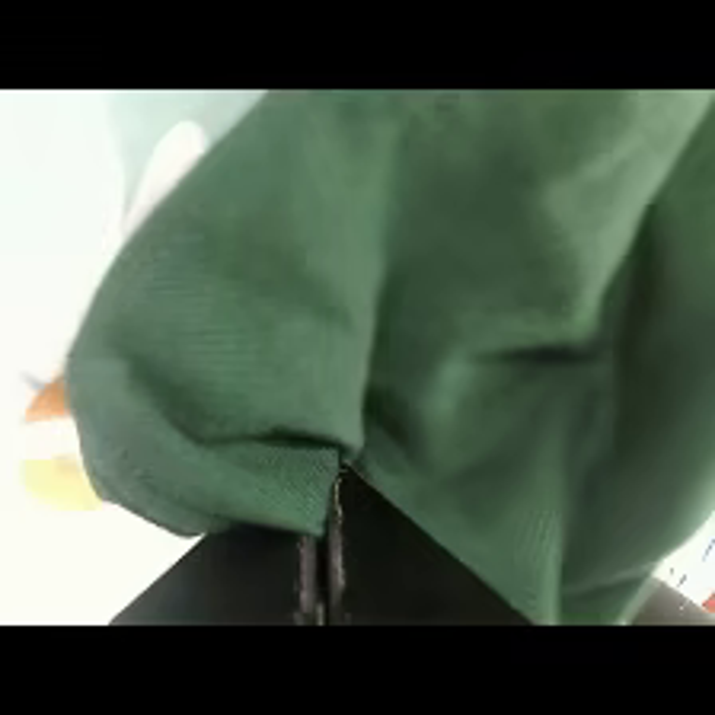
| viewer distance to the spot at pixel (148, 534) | 7 inches. |
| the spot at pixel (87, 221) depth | 5 inches. |
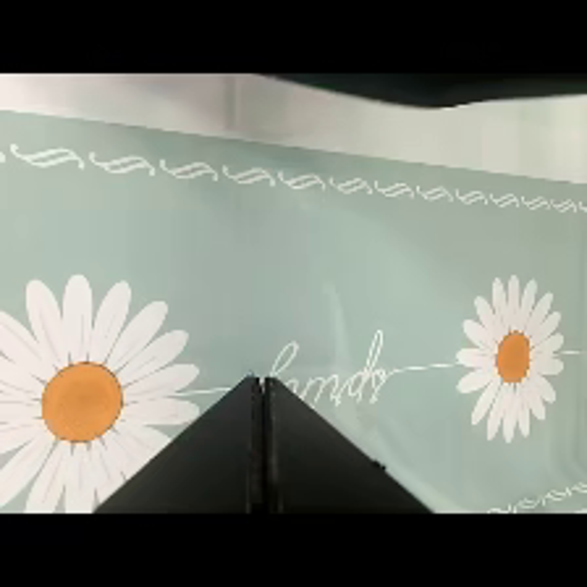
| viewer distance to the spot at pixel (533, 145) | 18 inches. |
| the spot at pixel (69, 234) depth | 11 inches. |
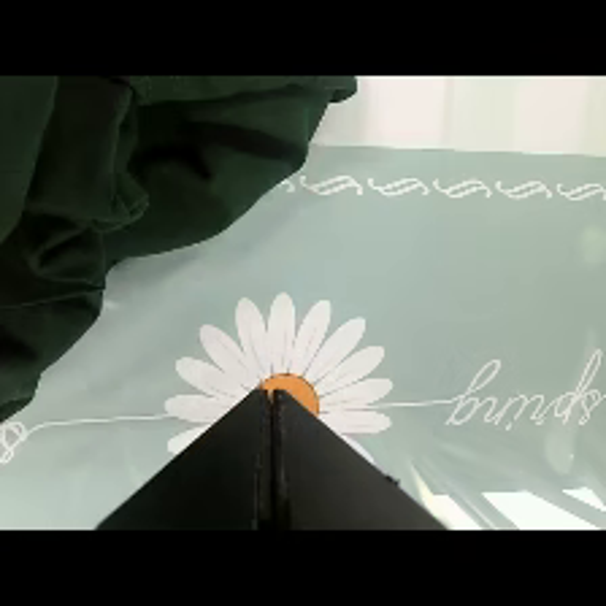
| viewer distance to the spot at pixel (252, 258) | 12 inches. |
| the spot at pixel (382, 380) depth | 14 inches. |
